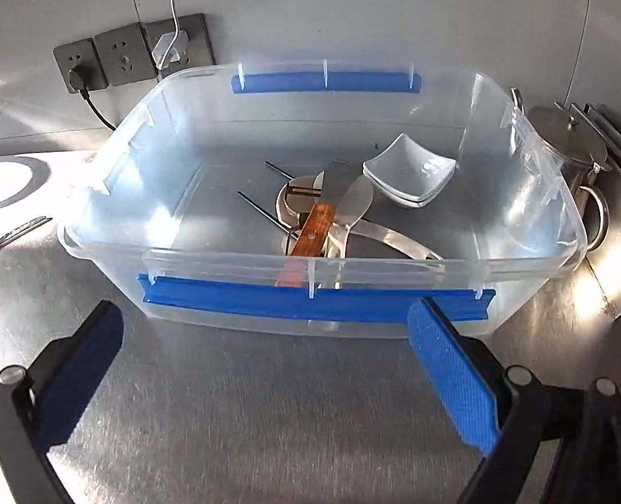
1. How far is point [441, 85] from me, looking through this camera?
41.0 centimeters.
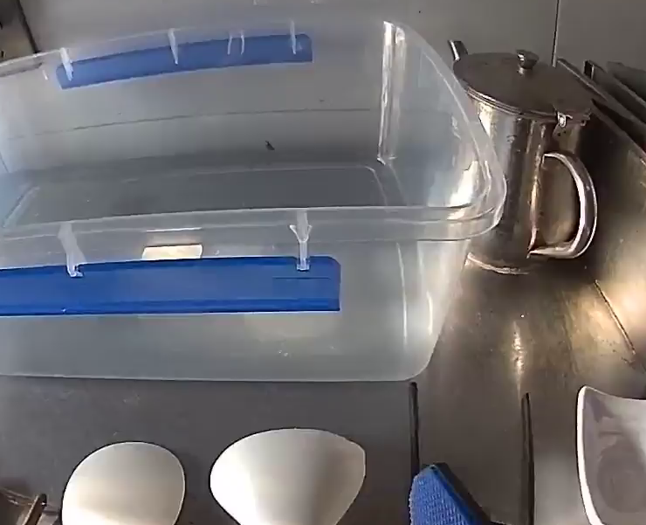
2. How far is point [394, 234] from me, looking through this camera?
22.0 centimeters.
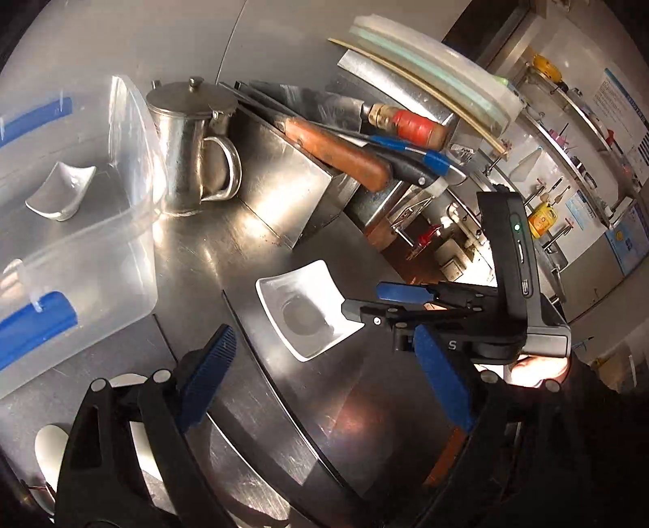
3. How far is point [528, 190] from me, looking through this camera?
158.2 centimeters.
